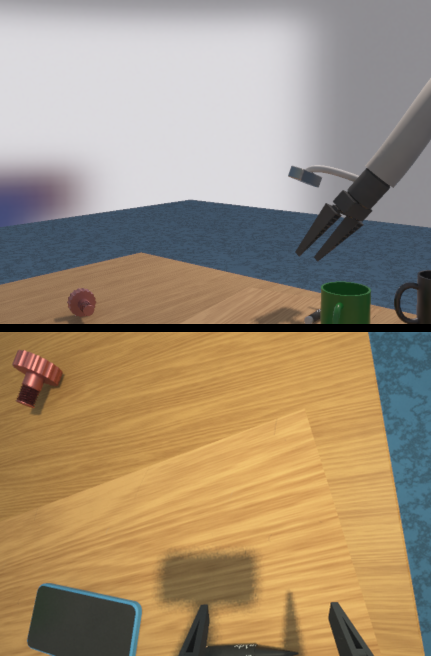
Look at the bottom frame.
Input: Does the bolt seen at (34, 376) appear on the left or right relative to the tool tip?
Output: left
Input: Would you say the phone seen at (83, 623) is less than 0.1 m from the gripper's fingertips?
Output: No
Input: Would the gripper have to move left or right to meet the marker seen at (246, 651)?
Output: left
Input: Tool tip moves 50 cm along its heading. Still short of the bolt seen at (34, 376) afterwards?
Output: No
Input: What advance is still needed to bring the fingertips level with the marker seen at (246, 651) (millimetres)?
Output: 42
